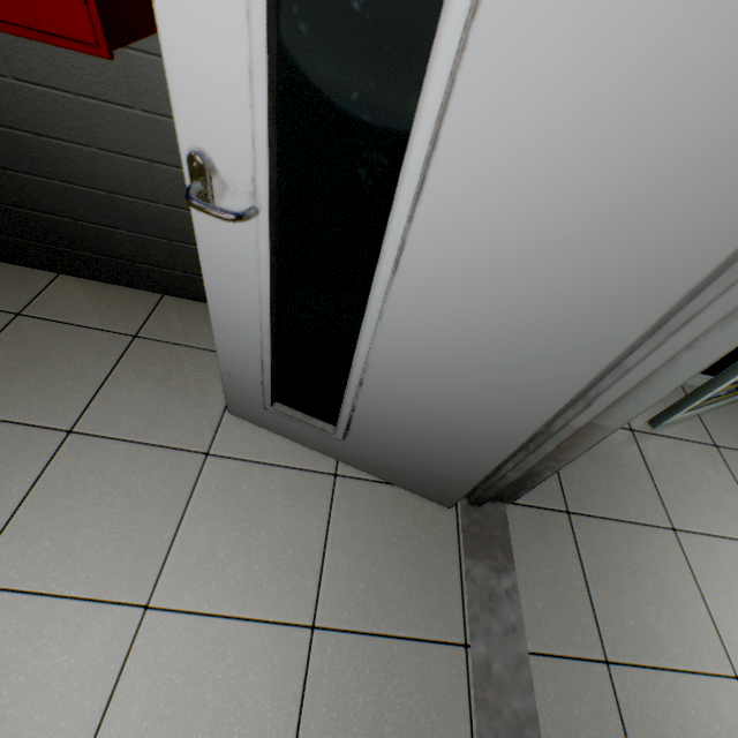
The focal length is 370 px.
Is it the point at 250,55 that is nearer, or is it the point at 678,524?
the point at 250,55

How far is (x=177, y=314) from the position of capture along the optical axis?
182cm

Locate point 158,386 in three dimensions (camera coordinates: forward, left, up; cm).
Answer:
(156, 89, -8)

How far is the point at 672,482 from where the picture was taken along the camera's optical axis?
69.9 inches

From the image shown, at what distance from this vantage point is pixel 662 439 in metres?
1.94

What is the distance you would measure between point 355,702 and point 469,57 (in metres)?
1.50

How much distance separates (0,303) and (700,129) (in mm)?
2396

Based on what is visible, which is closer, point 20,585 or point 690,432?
point 20,585

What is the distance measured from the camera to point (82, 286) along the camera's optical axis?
1812mm

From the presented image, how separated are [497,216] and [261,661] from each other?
1313mm

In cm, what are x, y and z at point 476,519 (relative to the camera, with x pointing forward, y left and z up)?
(146, -43, -60)

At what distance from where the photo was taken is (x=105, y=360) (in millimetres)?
1586

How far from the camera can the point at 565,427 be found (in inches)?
39.8

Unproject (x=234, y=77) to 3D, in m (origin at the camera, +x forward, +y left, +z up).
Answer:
(0.62, 0.23, 0.49)

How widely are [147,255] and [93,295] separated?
362mm

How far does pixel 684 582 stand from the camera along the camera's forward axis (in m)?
1.48

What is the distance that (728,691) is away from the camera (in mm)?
1267

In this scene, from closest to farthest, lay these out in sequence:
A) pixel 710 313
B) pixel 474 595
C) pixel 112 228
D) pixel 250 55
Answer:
pixel 250 55 → pixel 710 313 → pixel 474 595 → pixel 112 228

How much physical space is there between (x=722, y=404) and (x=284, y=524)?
8.17 feet

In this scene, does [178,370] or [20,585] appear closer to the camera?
[20,585]

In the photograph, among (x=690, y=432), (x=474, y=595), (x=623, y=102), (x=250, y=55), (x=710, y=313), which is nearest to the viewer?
(x=623, y=102)

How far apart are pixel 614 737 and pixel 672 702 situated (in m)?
0.27

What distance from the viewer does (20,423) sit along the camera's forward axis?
53.4 inches
